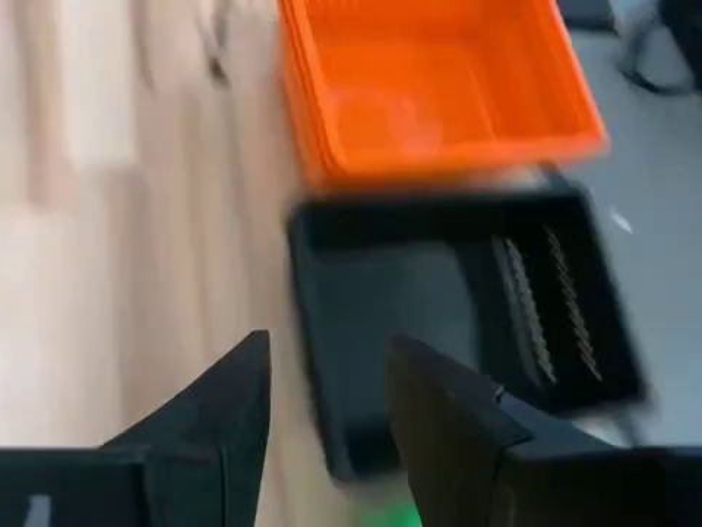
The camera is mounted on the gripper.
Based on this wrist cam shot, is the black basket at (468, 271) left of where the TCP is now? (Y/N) N
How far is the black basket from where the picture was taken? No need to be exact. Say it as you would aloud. Twenty-eight centimetres
